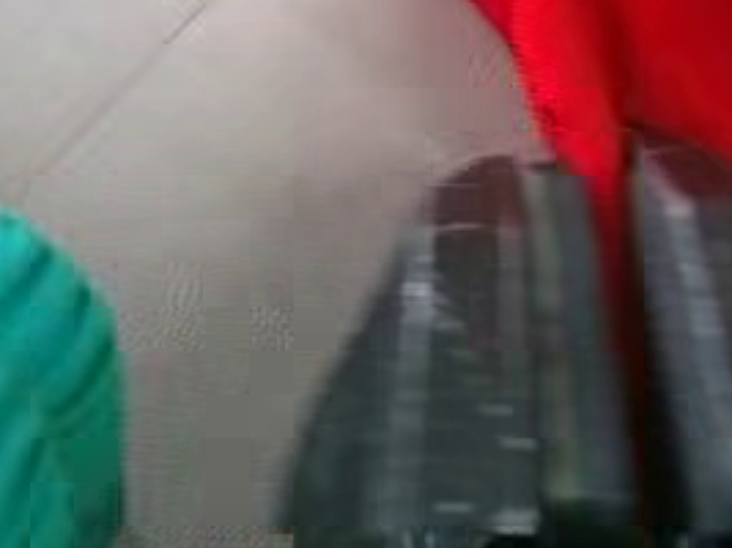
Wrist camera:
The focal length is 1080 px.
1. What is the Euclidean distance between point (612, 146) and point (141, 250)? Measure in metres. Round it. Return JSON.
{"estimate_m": 0.05}
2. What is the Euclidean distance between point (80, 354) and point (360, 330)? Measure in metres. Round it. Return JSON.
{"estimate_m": 0.02}
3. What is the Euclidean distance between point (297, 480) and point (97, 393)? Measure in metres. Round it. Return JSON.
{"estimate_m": 0.02}
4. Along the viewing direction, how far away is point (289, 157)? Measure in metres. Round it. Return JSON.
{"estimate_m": 0.11}
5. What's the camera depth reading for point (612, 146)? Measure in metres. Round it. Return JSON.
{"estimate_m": 0.08}
